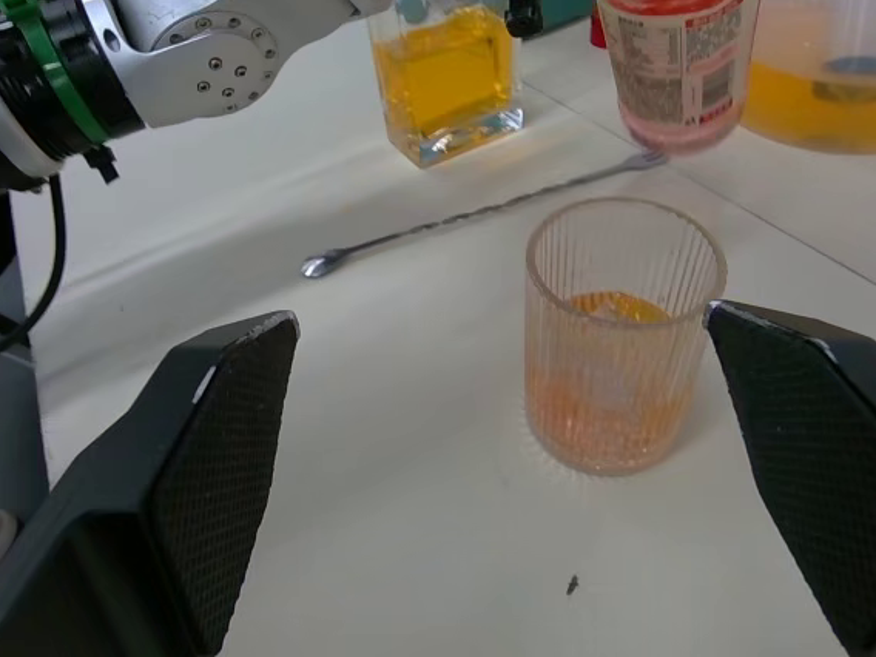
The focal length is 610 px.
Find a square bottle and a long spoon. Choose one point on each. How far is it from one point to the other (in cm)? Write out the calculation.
Square bottle: pixel (446, 80), depth ≈ 39.5 cm
Long spoon: pixel (321, 266), depth ≈ 35.2 cm
Gap in the image plane ≈ 14.2 cm
Depth gap = 39.5 − 35.2 = 4.3 cm
Total distance = √(gap in the image plane² + depth gap²) = √(14.2² + 4.3²) = 14.8 cm
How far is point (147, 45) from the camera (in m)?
0.236
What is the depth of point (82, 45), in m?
0.233
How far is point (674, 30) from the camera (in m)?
0.249
